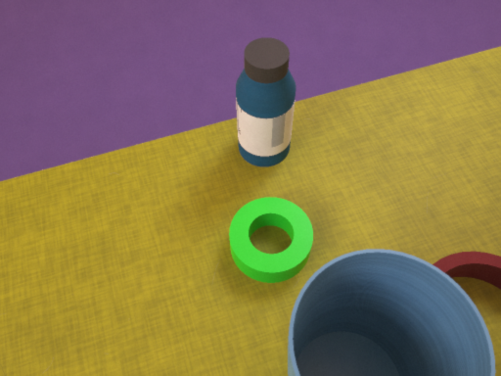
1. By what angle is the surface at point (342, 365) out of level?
Approximately 0°
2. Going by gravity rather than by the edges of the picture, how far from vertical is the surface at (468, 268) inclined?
Approximately 1°
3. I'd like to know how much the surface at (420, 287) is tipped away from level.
Approximately 87°
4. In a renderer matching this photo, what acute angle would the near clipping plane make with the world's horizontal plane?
Approximately 32°
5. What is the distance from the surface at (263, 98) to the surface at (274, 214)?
Approximately 8 cm
